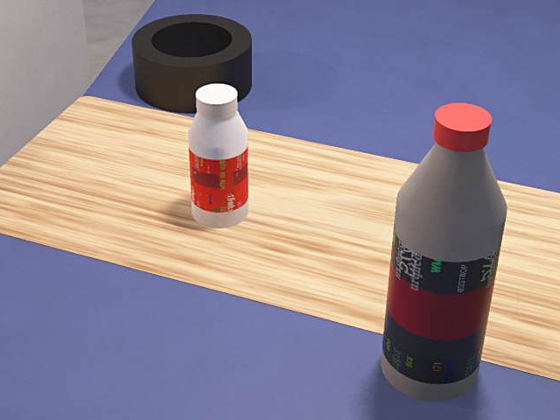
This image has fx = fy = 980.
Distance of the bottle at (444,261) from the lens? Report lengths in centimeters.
That's 54.9 cm.
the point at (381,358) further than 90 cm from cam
No.
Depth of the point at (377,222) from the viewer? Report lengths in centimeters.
Roughly 76.6 cm from the viewpoint.
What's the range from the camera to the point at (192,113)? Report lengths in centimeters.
Looks like 90.2 cm.
